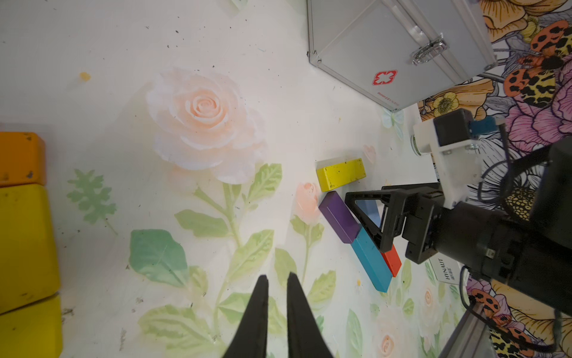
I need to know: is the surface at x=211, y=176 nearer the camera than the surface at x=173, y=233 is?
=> no
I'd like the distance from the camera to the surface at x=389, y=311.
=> 296 millimeters
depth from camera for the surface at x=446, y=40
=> 270 millimeters
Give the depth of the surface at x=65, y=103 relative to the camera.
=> 141 millimeters
